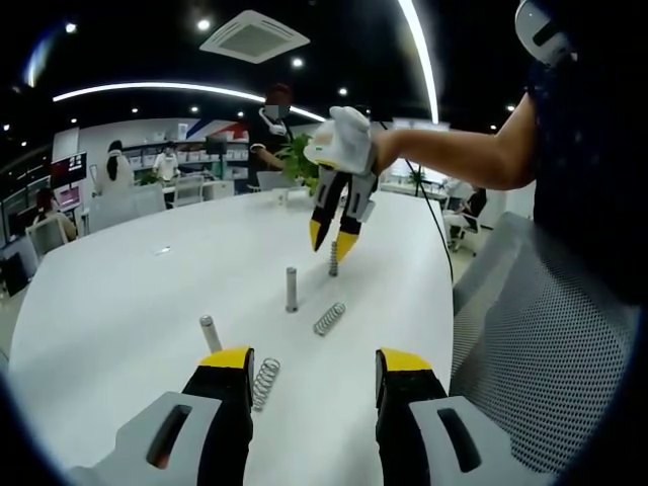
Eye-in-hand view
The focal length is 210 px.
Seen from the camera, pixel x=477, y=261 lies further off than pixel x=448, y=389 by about 14.2cm.
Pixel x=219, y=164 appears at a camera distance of 370.0cm.
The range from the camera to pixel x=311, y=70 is 293.0cm.
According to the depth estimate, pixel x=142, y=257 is 37.0cm from the camera.
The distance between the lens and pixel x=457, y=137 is 24.9cm.
